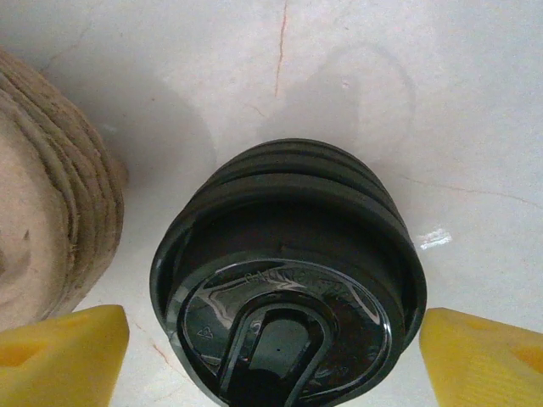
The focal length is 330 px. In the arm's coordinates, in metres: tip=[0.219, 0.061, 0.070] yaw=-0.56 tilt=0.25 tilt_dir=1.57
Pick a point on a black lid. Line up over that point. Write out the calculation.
Black lid: at (289, 287)
Going straight down, the gripper lands at: (274, 322)
Gap right in the picture ≈ 0.004 m
Gap up in the picture ≈ 0.011 m
Picture right, in the arm's axes = (cos(yaw), sin(yaw)) = (cos(-0.56), sin(-0.56)) = (0.847, -0.531)
Picture up, in the arm's axes = (-sin(yaw), cos(yaw)) = (0.531, 0.847)
Move = gap right × picture right + gap up × picture up = 0.004 × (0.847, -0.531) + 0.011 × (0.531, 0.847) = (0.009, 0.007) m
New position = tip + move = (0.219, 0.061) + (0.009, 0.007) = (0.228, 0.068) m
Distance to move = √(0.009² + 0.007²) = 0.011 m
Lined up already (within 0.02 m)? 0.011 < 0.02, so yes
